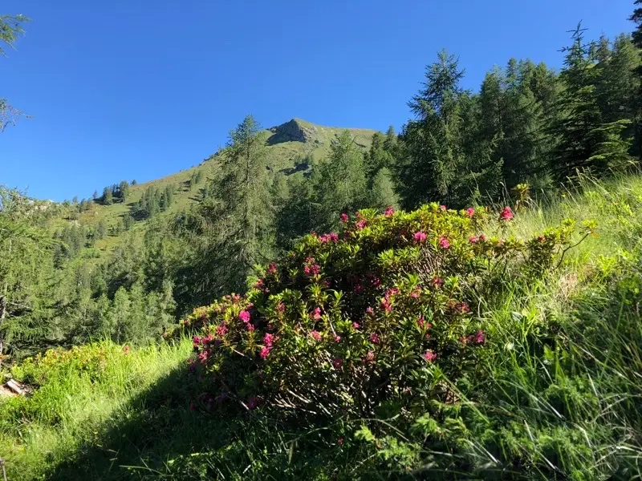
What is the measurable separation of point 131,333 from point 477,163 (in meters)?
36.0

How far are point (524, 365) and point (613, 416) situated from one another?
408 mm

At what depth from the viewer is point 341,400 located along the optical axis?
6.60 feet

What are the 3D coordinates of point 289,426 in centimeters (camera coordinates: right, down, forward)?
(-20, 119, 226)

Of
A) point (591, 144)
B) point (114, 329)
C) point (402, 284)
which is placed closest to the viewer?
point (402, 284)

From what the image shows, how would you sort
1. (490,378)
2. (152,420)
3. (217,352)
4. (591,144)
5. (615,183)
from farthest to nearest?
(591,144) > (615,183) > (152,420) > (217,352) > (490,378)

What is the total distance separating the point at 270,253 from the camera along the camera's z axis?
24859mm

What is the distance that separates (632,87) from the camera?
110ft

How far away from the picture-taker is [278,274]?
3150 millimetres

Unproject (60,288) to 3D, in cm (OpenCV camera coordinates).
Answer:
(-2733, 501, 3731)

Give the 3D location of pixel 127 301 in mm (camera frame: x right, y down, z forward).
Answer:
(-24958, 7803, 45781)

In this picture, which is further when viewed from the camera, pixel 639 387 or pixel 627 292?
pixel 627 292

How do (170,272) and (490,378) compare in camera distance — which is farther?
(170,272)

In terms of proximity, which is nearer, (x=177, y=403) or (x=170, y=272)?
(x=177, y=403)

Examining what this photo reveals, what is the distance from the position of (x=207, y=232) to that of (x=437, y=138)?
15.1 m

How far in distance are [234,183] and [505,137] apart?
2602cm

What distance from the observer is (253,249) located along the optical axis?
2180 centimetres

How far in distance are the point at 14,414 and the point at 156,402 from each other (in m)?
2.49

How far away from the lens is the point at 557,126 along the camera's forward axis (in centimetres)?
1497

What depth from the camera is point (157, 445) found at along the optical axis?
2.95 m

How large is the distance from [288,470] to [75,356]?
5.93 meters

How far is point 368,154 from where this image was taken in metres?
51.6

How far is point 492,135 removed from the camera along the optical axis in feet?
111
